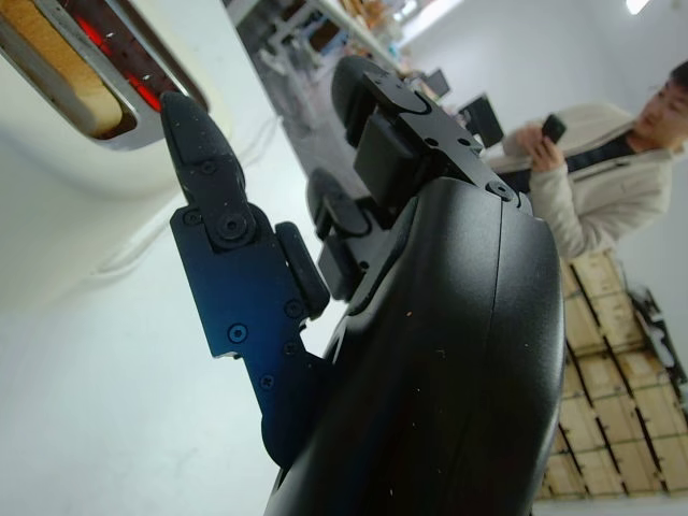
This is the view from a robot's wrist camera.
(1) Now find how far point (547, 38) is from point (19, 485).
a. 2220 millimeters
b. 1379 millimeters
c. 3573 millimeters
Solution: c.
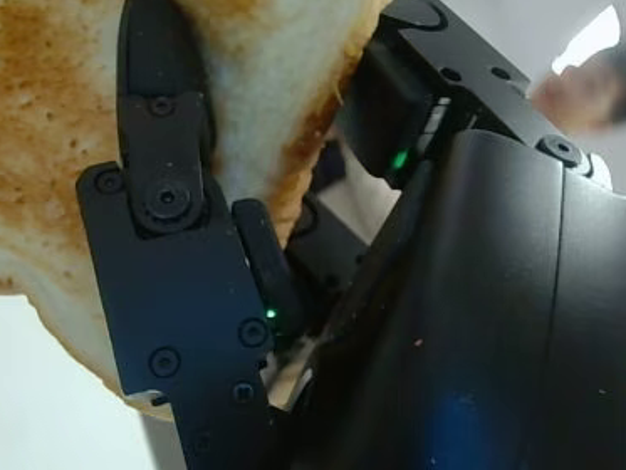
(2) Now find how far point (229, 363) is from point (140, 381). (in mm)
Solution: 13 millimeters
